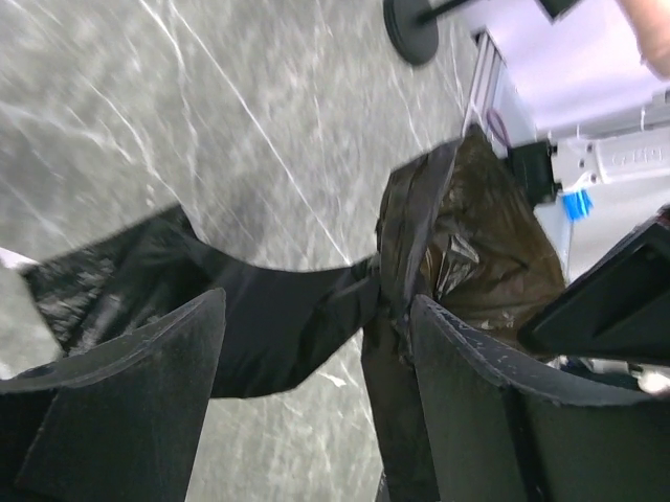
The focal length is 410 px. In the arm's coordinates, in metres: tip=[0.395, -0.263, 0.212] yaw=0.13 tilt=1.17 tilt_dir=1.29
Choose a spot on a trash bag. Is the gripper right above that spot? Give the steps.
Trash bag: at (96, 293)
Going straight down, the gripper lands at: (139, 300)
Offset right in the picture ≈ -0.028 m
Offset up in the picture ≈ 0.004 m
Picture right, in the arm's axes = (cos(yaw), sin(yaw)) = (cos(0.13), sin(0.13)) = (0.992, 0.130)
Picture up, in the arm's axes = (-sin(yaw), cos(yaw)) = (-0.130, 0.992)
Move = offset right × picture right + offset up × picture up = -0.028 × (0.992, 0.130) + 0.004 × (-0.130, 0.992) = (-0.028, 0.000) m
New position = tip + move = (0.395, -0.263) + (-0.028, 0.000) = (0.367, -0.263) m
Length of the move = √((-0.028)² + 0.000²) = 0.028 m
Lined up (within 0.02 m)? 0.028 ≥ 0.02, so no
